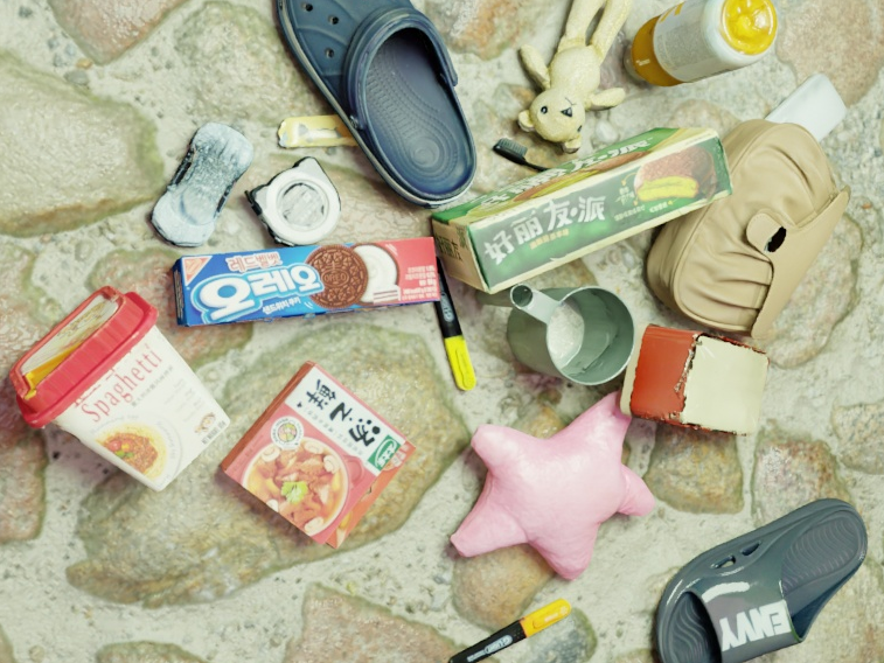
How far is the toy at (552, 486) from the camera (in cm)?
96.1
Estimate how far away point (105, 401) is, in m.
0.745
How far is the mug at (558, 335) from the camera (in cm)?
93.5
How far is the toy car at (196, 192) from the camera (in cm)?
85.1
